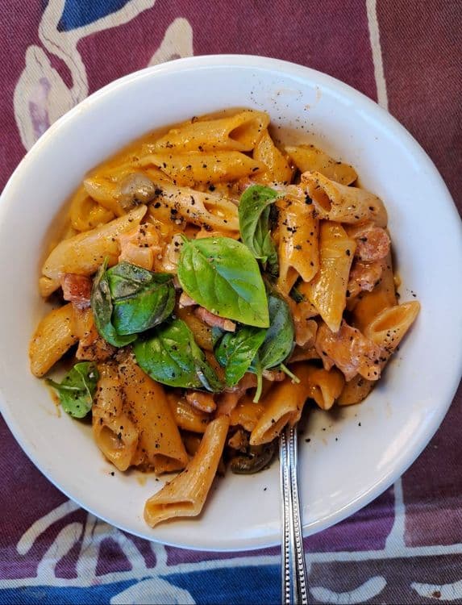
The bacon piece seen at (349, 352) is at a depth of 39.7 cm.
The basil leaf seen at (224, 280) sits 36.8 cm from the camera.
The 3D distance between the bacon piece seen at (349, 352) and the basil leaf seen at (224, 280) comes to 7.2 cm.
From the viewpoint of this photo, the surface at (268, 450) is 42.4 cm away.
